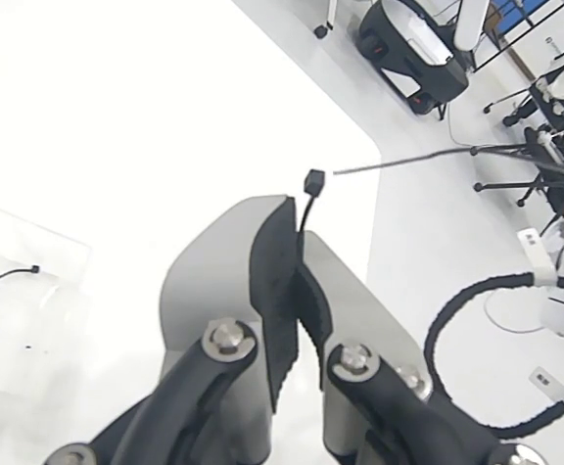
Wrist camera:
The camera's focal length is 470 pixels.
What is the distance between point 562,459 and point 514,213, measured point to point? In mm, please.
1661 millimeters
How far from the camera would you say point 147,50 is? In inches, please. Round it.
It's roughly 18 inches from the lens.
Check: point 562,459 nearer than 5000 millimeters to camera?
Yes
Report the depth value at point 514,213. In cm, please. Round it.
It's roughly 329 centimeters from the lens.
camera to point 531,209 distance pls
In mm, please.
3529 millimeters, roughly.
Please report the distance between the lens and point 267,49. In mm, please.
Its depth is about 633 millimeters.
